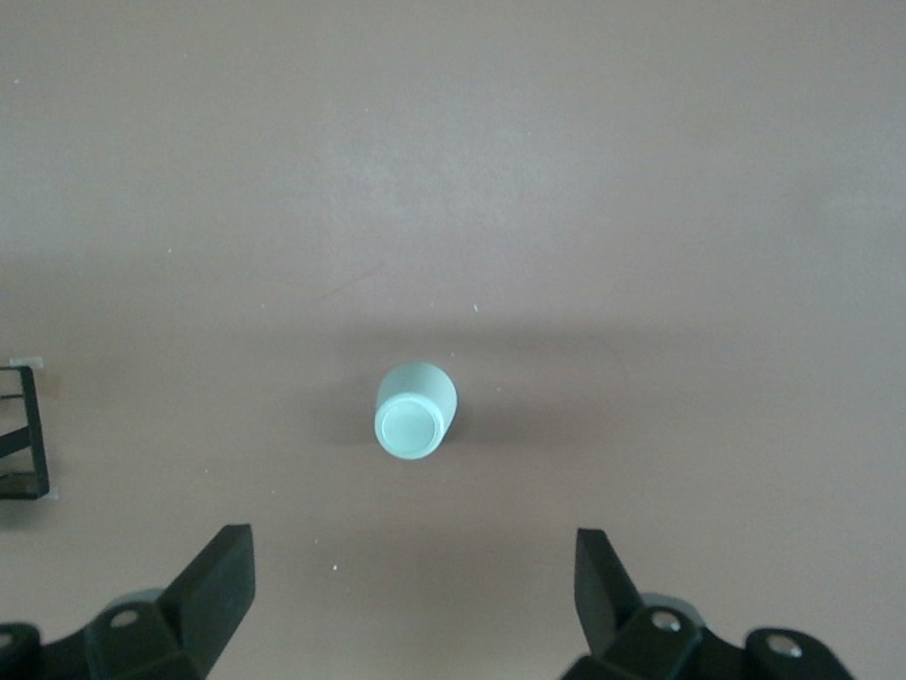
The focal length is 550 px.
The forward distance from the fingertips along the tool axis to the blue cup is twenty-seven centimetres.
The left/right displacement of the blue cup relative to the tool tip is two centimetres left.
